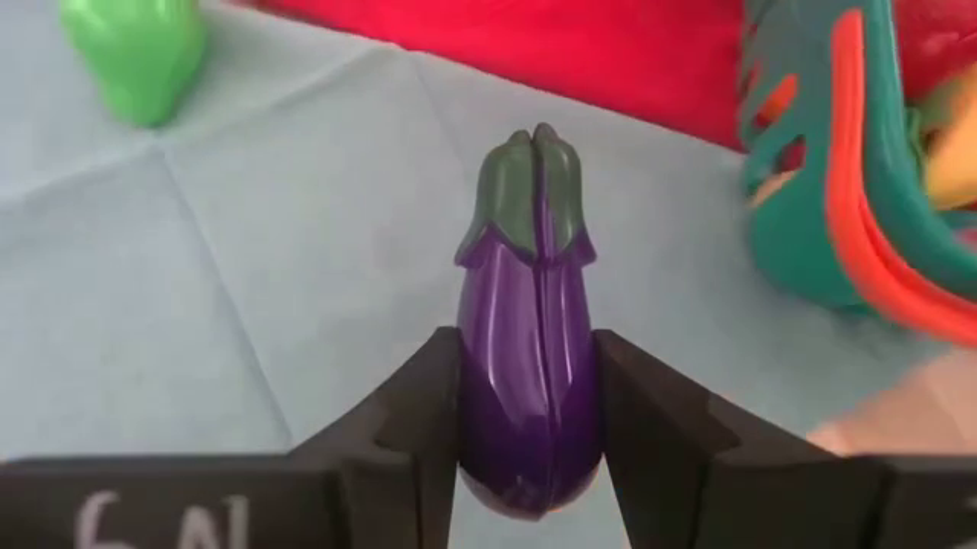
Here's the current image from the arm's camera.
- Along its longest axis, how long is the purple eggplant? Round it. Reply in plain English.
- My estimate is 8cm.
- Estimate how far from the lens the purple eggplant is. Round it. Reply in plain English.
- It's roughly 9cm from the lens.
